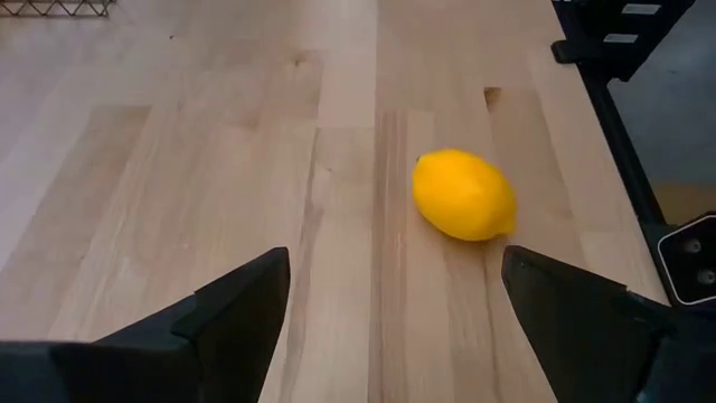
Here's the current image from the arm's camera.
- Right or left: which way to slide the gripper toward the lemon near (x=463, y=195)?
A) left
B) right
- B)
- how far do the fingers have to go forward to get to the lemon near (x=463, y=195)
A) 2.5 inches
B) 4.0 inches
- B)
